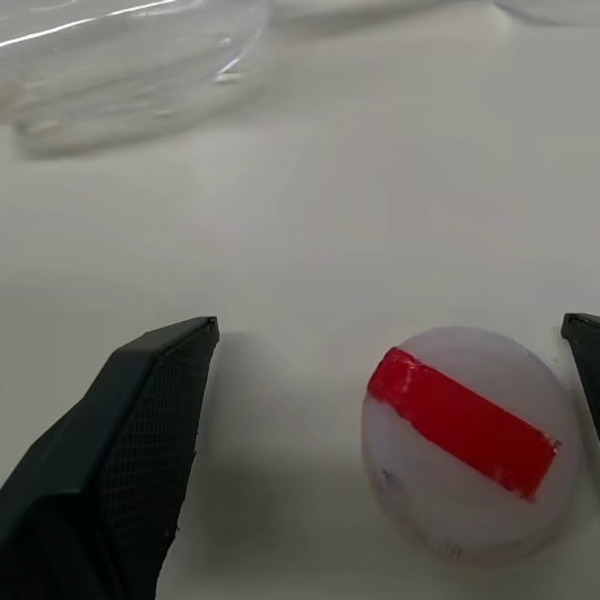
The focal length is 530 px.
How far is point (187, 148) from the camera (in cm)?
13.8
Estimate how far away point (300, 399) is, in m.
0.098
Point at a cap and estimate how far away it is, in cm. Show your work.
Pixel: (471, 444)
Endpoints: (471, 328), (471, 561)
Apparent size = 561 - 328 = 233 px
True size ≈ 3.7 cm
Distance = focal length × true size / apparent size = 530 × 3.7 / 233 = 8.4 cm
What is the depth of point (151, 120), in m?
0.141
